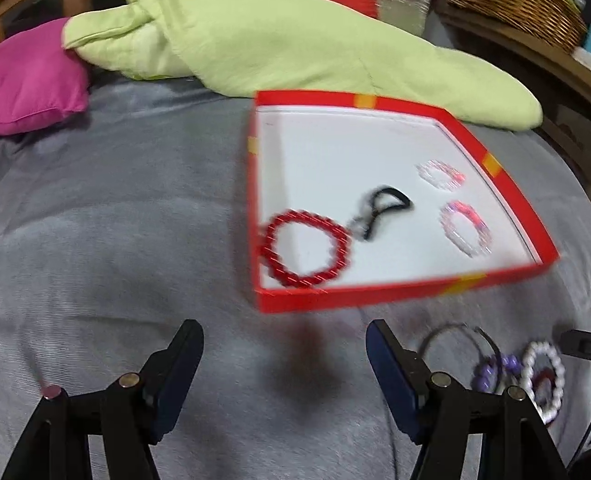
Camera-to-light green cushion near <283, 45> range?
Somewhere near 31.5 cm.
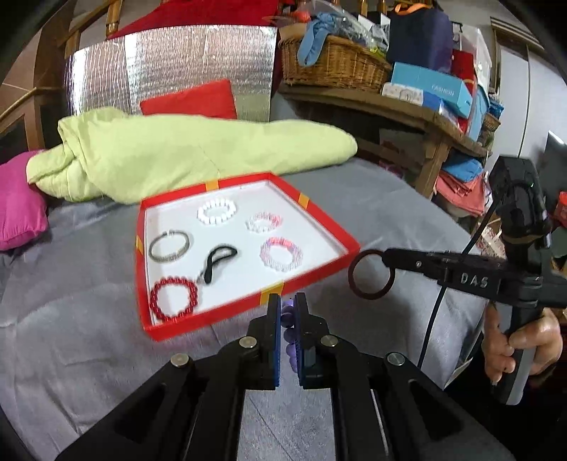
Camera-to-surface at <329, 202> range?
Somewhere near 41.9 cm.
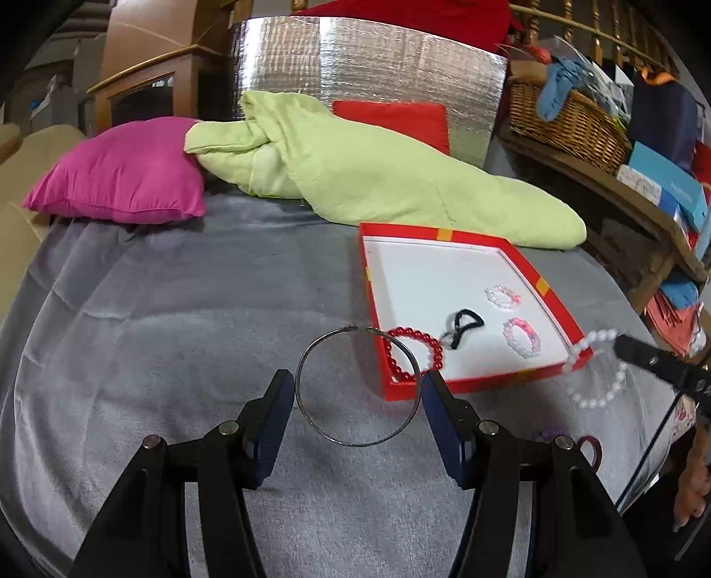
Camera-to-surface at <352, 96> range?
Somewhere near 76.0 cm.
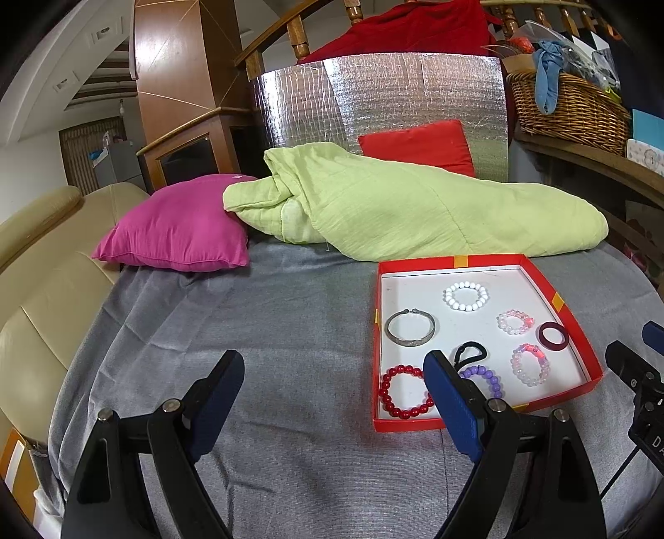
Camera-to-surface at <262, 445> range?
Somewhere near 21.5 cm.
